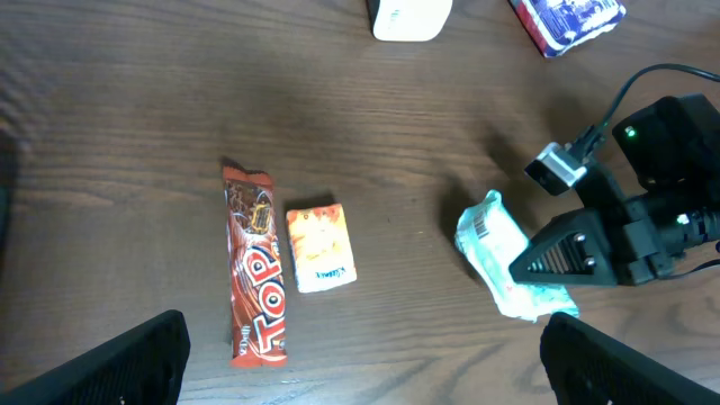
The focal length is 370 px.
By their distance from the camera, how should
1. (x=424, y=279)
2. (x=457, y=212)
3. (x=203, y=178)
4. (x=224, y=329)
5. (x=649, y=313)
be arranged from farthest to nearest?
(x=649, y=313), (x=457, y=212), (x=424, y=279), (x=203, y=178), (x=224, y=329)

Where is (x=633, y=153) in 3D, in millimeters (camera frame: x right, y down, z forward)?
(249, -46, 333)

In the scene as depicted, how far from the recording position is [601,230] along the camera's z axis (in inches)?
11.47

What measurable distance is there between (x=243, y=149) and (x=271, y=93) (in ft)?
0.231

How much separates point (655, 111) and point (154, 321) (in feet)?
1.308

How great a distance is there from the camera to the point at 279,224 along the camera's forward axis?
1.176 feet

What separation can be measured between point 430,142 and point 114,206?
32.7 cm

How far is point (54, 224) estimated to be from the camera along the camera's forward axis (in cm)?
30.9

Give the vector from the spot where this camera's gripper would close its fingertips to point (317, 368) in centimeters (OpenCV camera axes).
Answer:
(-4.1, 11.8, 24.1)

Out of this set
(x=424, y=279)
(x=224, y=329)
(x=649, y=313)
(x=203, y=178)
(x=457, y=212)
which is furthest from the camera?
(x=649, y=313)

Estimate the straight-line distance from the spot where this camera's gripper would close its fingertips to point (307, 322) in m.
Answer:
0.265

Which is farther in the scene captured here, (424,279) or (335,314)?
(424,279)

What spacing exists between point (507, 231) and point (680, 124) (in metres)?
0.168

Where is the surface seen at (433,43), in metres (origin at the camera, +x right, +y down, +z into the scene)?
(0.090, -0.205, 0.467)

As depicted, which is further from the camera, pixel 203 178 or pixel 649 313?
pixel 649 313

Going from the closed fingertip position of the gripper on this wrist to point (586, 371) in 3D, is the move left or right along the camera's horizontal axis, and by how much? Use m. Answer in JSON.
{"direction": "right", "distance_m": 0.049}

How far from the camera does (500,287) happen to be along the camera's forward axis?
31.8 cm

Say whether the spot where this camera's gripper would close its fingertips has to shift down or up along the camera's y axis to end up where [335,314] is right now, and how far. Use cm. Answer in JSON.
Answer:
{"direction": "down", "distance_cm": 7.3}

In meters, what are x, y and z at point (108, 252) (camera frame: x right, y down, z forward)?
(-0.221, 0.043, 0.314)

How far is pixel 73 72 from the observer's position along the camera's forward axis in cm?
34.3

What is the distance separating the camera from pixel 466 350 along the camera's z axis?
1.238ft

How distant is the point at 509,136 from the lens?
0.461 m

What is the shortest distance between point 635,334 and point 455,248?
0.256m

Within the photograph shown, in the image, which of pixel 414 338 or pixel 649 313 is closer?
pixel 414 338

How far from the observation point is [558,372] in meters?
0.088

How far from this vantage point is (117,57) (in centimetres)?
35.7

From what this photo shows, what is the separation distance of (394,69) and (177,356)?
41.0 centimetres
